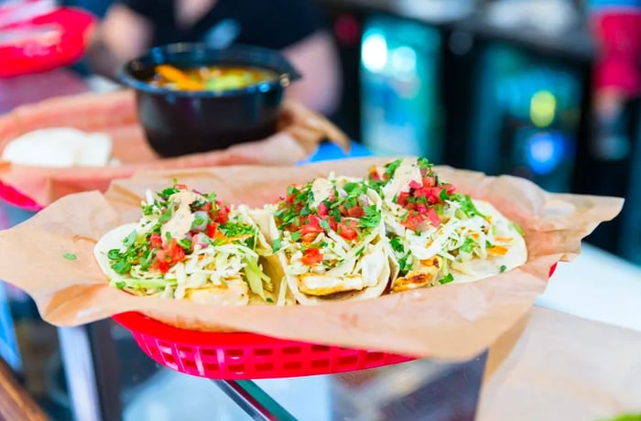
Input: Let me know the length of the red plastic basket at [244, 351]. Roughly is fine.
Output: about 23 centimeters
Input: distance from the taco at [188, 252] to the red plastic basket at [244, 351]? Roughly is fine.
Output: about 8 centimeters
